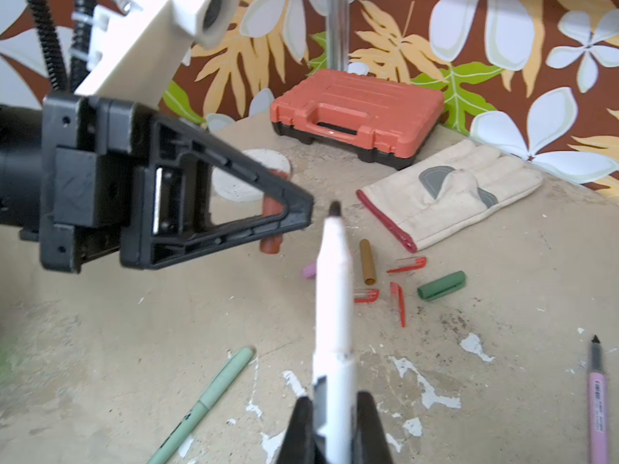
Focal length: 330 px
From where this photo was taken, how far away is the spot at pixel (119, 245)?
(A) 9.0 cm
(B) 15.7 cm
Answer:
B
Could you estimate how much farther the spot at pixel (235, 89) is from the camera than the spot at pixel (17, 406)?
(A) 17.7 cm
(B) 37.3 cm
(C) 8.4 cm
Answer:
B
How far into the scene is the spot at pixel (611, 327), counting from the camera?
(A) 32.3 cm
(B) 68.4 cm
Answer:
A
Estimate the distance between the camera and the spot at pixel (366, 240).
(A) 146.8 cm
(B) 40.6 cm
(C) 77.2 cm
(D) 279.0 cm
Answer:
B
